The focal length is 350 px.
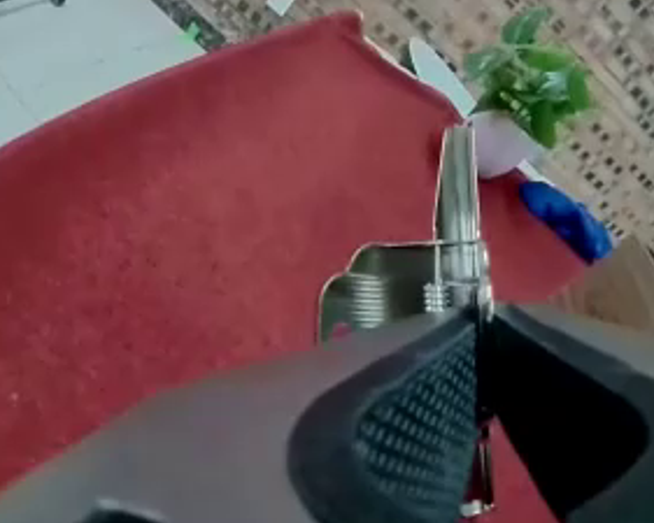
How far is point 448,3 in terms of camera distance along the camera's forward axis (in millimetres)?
1074

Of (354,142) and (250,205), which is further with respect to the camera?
(354,142)

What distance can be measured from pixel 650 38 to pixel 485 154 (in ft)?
4.640

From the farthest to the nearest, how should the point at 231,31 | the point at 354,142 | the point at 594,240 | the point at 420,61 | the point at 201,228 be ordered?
the point at 231,31 → the point at 420,61 → the point at 594,240 → the point at 354,142 → the point at 201,228

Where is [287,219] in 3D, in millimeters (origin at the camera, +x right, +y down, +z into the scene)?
(-27, -27, 256)

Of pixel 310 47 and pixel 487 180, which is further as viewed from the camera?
pixel 487 180

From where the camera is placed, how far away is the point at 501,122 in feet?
1.159

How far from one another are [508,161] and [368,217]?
8.79 inches

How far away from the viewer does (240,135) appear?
0.268 m

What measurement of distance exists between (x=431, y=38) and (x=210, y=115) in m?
1.303

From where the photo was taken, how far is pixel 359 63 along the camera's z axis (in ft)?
1.326

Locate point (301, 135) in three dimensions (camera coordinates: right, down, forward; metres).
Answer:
(-0.026, -0.102, 0.299)

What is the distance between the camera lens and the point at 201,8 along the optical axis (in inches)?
56.77

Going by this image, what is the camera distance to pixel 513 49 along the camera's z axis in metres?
0.295

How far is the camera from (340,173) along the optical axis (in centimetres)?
30.2

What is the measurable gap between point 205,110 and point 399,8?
1294 mm

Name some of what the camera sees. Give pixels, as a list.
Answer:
- clip [457,215]

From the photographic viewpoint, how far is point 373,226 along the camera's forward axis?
28.9cm
